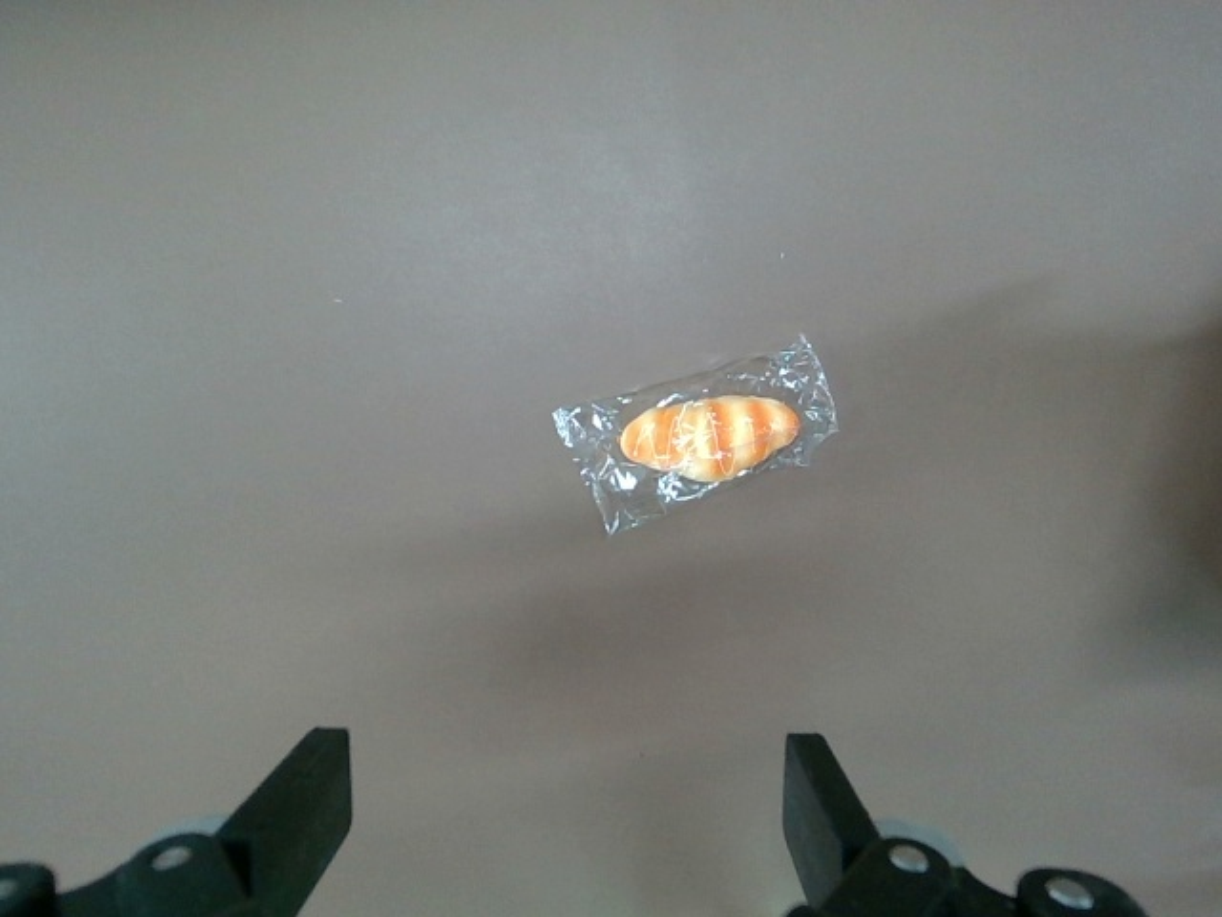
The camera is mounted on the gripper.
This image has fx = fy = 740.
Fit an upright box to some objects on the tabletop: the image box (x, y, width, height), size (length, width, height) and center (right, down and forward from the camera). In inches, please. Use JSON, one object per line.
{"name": "plastic wrapped bread roll", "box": [554, 336, 282, 197], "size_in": [8.1, 4.0, 1.0], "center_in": [2.8, -0.6, 22.3]}

